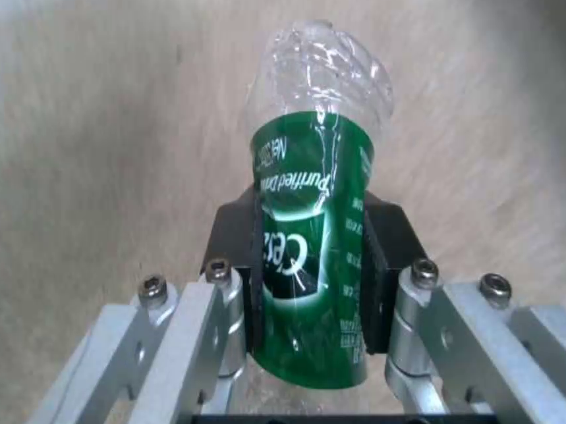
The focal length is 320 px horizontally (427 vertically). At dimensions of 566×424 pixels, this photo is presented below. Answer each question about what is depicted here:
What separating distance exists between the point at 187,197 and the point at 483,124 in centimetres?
27.3

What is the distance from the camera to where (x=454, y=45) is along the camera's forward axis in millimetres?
317

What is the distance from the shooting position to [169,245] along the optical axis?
0.26 meters

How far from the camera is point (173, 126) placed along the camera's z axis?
0.930ft

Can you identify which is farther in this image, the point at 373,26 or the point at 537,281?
the point at 373,26

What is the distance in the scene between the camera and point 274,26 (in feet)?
1.04

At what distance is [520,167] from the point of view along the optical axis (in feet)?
0.95

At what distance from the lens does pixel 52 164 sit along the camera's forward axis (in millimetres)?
277

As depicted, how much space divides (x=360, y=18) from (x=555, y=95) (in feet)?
0.63

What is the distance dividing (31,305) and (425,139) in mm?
349

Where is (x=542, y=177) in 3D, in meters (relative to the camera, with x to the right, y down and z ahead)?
(0.233, -0.023, 0.289)

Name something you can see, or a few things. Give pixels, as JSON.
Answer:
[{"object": "crushed green-labelled bottle", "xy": [315, 231]}]

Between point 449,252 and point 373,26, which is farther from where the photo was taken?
point 373,26

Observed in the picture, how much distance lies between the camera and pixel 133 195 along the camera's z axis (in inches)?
10.52

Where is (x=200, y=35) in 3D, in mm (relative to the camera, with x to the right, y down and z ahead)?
(-82, -132, 313)

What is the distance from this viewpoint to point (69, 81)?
0.966ft

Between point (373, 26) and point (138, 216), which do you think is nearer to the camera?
point (138, 216)

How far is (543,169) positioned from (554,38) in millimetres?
111
